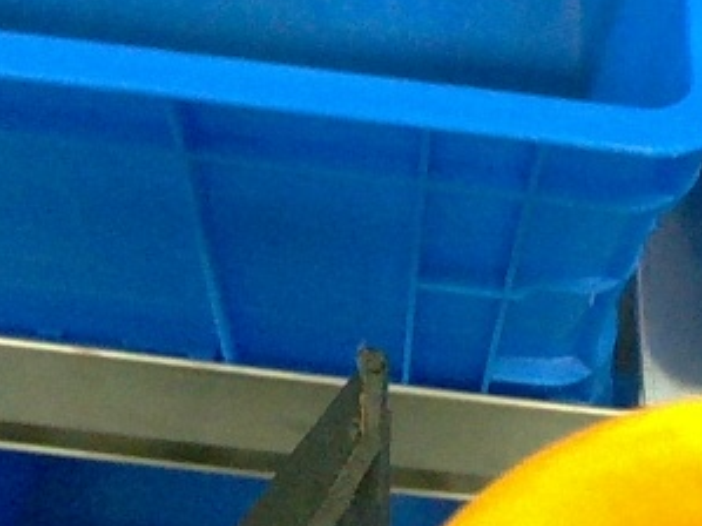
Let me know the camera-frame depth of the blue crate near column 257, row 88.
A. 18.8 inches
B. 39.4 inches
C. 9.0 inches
C.
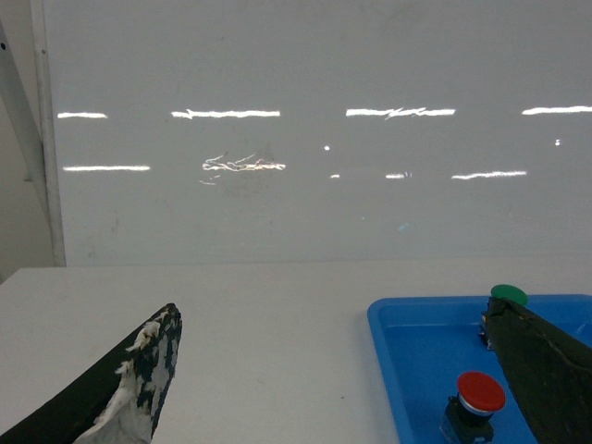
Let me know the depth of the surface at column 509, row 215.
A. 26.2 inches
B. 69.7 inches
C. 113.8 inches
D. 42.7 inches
A.
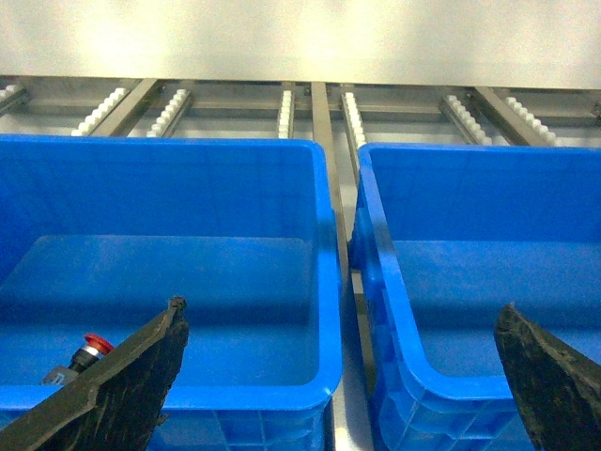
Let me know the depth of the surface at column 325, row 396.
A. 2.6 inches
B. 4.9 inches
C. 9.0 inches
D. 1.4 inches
C.
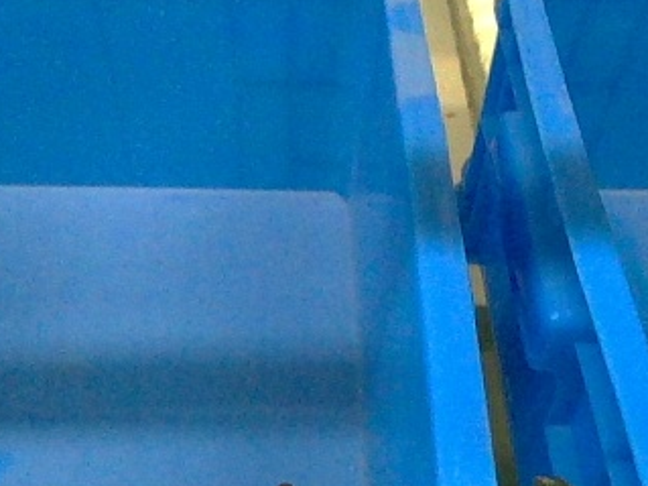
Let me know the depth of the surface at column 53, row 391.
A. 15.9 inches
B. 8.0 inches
A.
